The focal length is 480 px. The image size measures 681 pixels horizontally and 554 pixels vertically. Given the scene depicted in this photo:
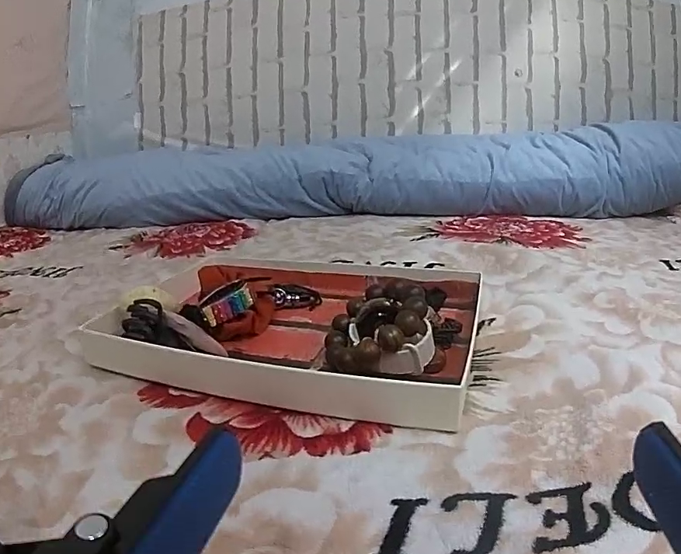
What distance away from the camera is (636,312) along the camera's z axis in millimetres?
412

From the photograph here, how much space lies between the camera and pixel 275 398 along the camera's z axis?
1.064ft

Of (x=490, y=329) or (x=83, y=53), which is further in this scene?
(x=83, y=53)

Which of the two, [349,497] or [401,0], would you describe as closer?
[349,497]

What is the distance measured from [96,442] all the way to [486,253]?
0.524m

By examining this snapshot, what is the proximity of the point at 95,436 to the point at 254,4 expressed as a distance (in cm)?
136.0

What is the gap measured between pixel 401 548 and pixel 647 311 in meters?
0.367

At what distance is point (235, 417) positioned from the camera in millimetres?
318

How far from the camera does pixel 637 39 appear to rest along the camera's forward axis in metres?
1.122

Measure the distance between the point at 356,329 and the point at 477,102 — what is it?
43.33 inches

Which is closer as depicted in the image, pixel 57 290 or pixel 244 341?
pixel 244 341

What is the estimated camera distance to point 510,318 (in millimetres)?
447

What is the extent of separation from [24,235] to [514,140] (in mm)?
1249

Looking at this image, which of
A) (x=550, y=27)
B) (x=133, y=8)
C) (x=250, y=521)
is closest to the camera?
(x=250, y=521)

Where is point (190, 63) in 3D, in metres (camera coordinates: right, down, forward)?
(-0.499, -0.663, 1.362)

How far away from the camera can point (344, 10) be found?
1.252m

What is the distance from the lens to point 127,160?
110.2 cm

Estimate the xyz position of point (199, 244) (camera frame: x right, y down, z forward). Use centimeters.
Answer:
(-25.2, -5.7, 82.8)

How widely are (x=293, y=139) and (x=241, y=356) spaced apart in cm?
109.5

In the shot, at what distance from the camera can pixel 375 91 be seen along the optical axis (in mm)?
1312

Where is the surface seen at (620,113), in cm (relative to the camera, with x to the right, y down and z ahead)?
(82.0, -50.6, 120.5)

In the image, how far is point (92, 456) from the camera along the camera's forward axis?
0.903ft

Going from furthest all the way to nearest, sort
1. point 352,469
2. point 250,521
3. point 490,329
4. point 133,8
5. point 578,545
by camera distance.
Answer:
1. point 133,8
2. point 490,329
3. point 352,469
4. point 250,521
5. point 578,545
